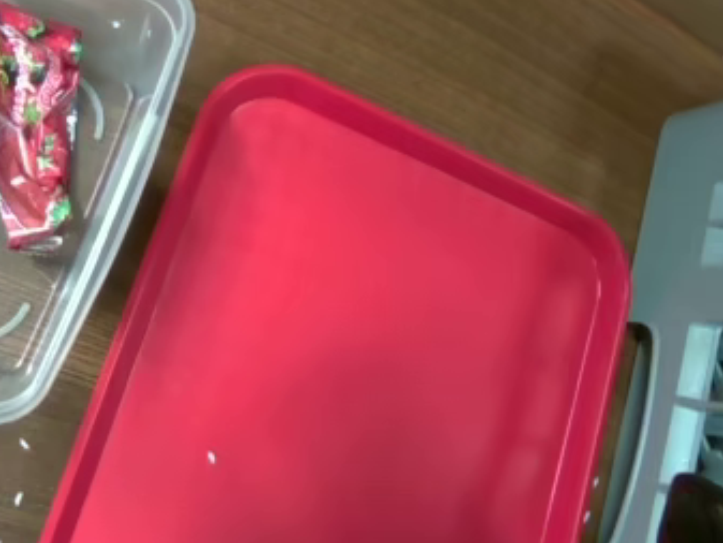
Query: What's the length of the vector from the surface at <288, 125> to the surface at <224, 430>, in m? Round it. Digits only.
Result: 0.17
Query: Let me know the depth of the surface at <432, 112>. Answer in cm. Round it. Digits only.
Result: 44
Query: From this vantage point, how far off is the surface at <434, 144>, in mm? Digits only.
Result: 417
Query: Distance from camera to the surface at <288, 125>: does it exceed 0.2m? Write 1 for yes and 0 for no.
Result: 1
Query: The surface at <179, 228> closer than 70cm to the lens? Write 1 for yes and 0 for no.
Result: 1
